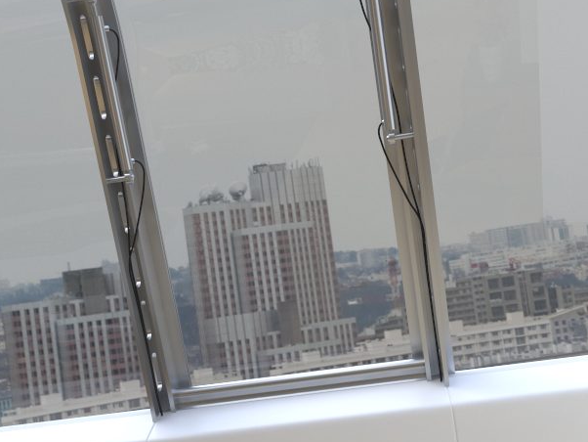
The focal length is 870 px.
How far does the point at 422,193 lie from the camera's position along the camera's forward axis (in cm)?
420

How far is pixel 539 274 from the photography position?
457cm

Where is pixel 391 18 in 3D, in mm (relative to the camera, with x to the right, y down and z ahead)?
(478, -995, 4326)

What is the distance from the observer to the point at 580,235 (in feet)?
14.8

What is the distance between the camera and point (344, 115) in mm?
4473

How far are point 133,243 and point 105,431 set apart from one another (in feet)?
3.34

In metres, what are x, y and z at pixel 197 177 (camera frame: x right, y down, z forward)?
(-0.51, -0.23, 4.59)

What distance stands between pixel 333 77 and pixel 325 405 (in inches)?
65.7

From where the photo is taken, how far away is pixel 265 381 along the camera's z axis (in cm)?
462

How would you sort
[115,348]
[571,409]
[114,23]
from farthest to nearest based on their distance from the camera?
[115,348] → [114,23] → [571,409]

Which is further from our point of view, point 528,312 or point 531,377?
point 528,312

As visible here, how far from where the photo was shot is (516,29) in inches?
171

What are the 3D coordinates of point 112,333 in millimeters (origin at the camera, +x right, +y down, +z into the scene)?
(-1009, 628, 4793)

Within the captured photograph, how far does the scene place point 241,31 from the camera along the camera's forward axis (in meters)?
4.43

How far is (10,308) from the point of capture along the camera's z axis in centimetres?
481

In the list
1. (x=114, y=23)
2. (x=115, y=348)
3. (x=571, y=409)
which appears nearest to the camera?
(x=571, y=409)

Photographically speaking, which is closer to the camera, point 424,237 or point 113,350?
point 424,237

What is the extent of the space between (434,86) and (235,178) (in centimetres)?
112

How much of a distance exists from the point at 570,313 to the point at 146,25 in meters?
2.67

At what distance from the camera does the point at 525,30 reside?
433 cm

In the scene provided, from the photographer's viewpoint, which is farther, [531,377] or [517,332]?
[517,332]

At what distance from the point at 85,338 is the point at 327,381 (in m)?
1.38

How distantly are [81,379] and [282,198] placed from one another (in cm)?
156
